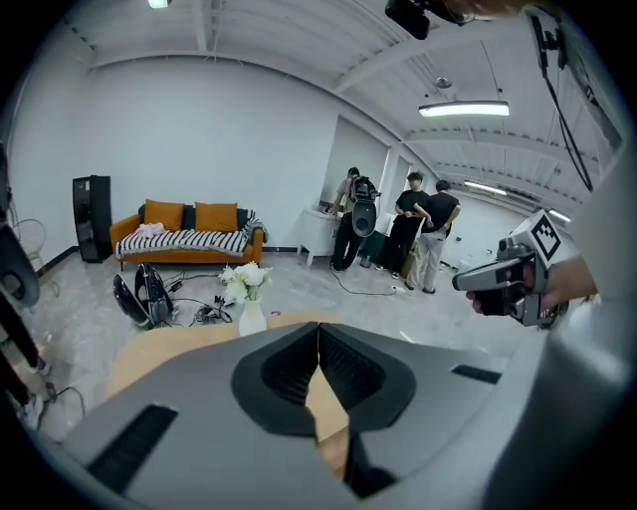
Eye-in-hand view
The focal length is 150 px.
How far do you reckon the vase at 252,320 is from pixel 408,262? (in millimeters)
About 2660 millimeters
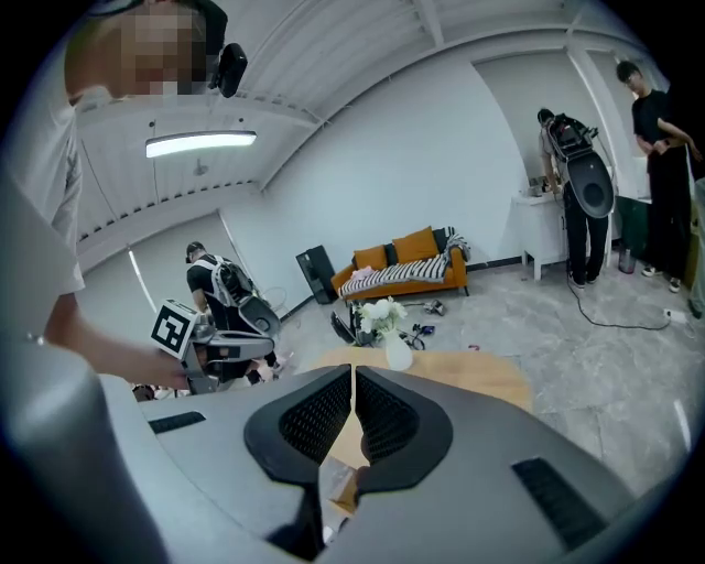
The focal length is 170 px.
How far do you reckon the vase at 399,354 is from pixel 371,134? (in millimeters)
About 2411 millimeters
